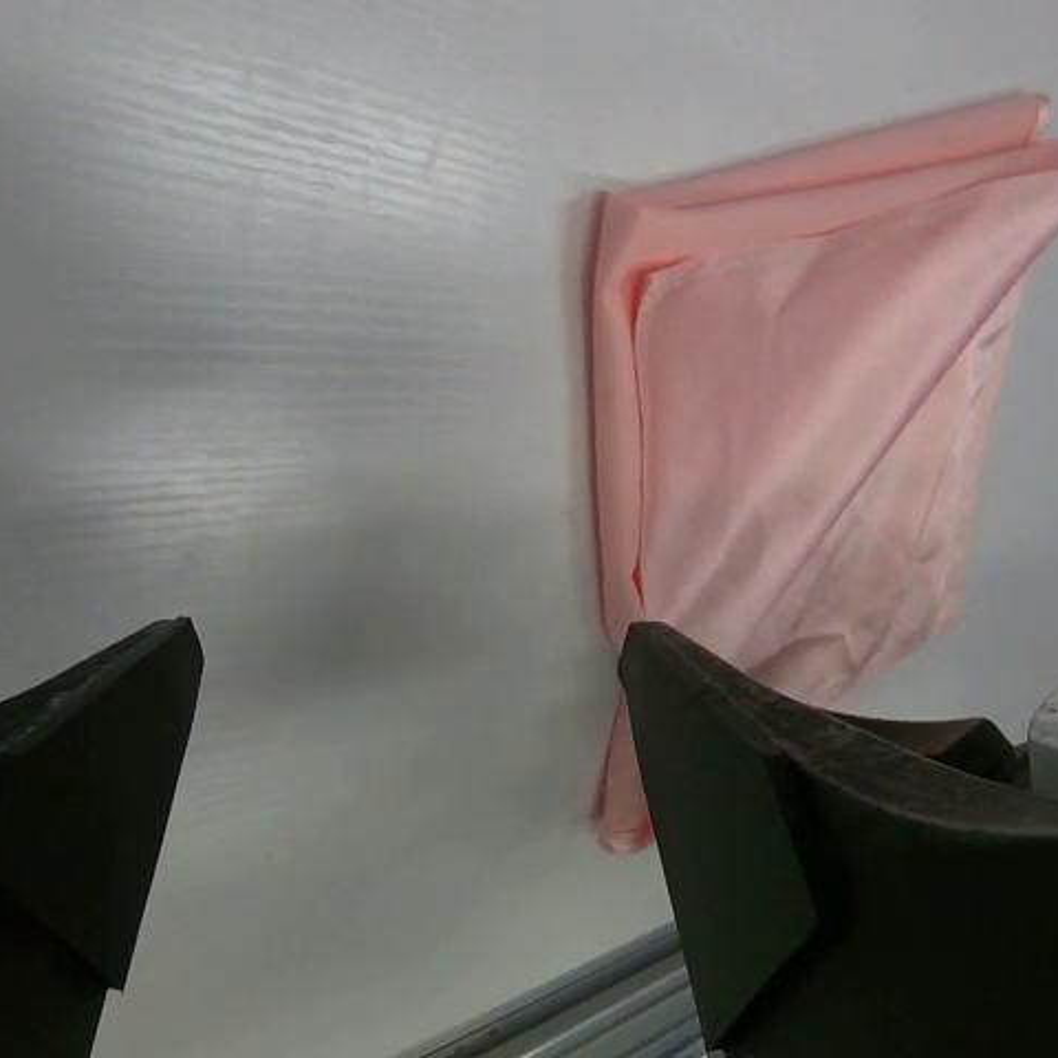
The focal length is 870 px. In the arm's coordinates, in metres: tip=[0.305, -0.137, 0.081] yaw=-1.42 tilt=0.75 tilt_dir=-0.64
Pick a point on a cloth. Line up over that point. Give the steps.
Cloth: at (805, 307)
Going straight down, the gripper lands at: (248, 514)
Gap right in the image ≈ 0.207 m
Gap up in the image ≈ 0.032 m
Image right, in the arm's axes = (cos(yaw), sin(yaw)) = (cos(-1.42), sin(-1.42)) = (0.150, -0.989)
Image up, in the arm's axes = (-sin(yaw), cos(yaw)) = (0.989, 0.150)
Move = gap right × image right + gap up × image up = 0.207 × (0.150, -0.989) + 0.032 × (0.989, 0.150) = (0.063, -0.200) m
Goal = tip + move = (0.305, -0.137) + (0.063, -0.200) = (0.368, -0.337) m
Length of the move = √(0.063² + (-0.200)²) = 0.210 m
Lined up before moving (within 0.02 m)? 0.210 ≥ 0.02, so no
